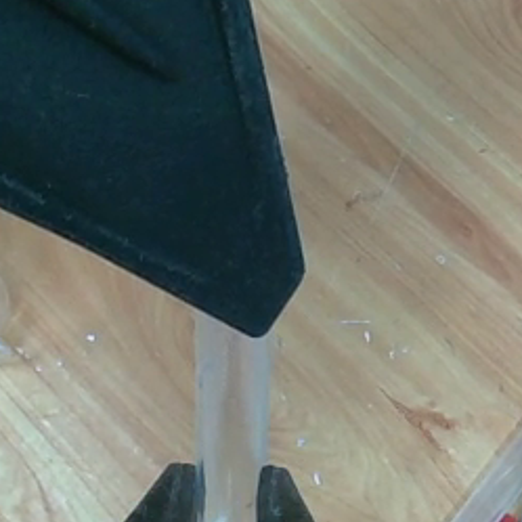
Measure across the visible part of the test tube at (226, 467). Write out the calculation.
Physical span ≈ 1.0 cm
Edges: (200, 467), (261, 467)
Span in pixels = 261 - 200 = 61 px
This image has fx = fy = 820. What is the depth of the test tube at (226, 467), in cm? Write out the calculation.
Distance from the camera = focal length · physical span / span in pixels = 820 · 1.0 / 61 = 13.4 cm
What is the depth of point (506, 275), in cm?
30.0
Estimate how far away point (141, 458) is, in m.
0.29
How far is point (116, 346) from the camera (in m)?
0.29
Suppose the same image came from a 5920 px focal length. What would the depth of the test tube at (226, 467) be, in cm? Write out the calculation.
Distance from the camera = focal length · physical span / span in pixels = 5920 · 1.0 / 61 = 97.0 cm
